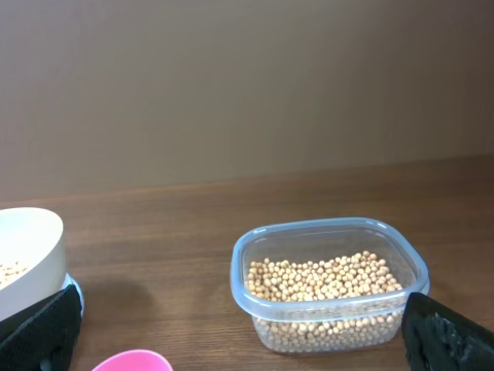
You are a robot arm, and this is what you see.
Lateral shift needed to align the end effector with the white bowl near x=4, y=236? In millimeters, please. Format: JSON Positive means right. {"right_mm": -265}
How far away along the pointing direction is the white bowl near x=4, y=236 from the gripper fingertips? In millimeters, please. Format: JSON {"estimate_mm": 236}
